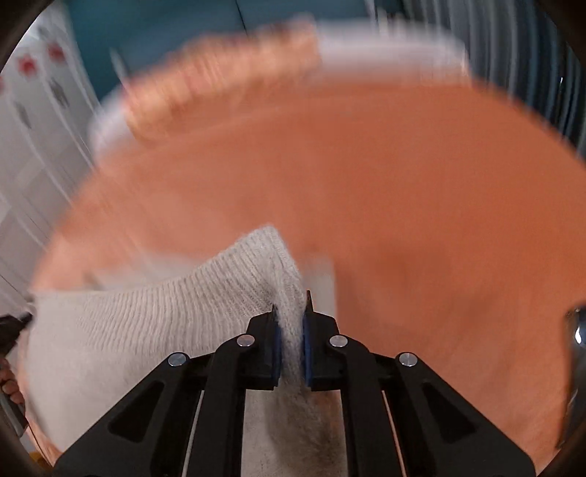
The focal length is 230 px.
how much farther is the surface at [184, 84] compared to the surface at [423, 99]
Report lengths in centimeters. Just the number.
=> 16.0
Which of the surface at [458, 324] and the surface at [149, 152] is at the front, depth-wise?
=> surface at [458, 324]
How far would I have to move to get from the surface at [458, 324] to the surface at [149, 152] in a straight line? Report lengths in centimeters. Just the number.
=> 74.6
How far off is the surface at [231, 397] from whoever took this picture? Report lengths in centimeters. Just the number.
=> 4.8
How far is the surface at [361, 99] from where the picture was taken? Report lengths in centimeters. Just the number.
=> 43.0
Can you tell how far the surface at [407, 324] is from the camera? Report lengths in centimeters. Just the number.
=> 14.3
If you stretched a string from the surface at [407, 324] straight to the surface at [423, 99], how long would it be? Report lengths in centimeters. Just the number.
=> 52.5
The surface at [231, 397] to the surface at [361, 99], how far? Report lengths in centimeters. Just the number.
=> 55.2
